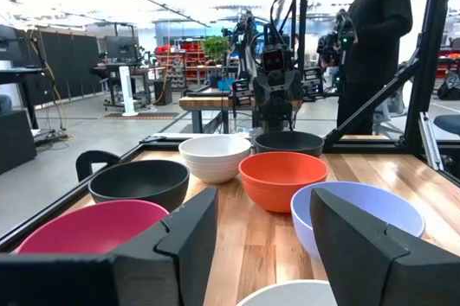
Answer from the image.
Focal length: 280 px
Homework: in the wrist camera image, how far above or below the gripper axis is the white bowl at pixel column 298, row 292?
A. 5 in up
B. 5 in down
B
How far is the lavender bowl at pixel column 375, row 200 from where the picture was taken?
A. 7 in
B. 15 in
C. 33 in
B
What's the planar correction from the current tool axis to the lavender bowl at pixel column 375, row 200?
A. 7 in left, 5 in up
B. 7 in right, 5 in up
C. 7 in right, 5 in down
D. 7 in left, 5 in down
C
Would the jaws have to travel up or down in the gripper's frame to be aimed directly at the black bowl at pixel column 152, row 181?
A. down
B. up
A
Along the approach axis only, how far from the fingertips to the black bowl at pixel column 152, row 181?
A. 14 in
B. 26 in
A
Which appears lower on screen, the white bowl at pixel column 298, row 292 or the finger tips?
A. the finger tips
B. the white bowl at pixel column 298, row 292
B
